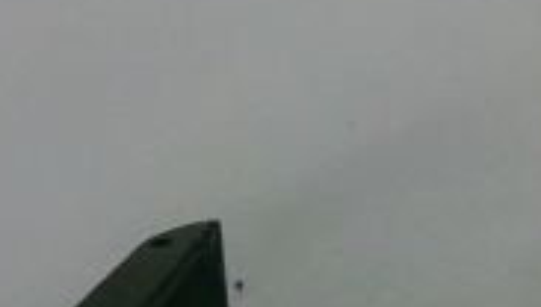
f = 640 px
* **pixel <270, 234> observed depth:** 16 cm
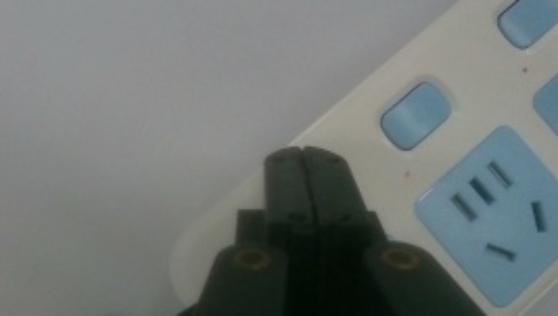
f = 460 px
* **pixel <105, 158> observed depth:** 14 cm
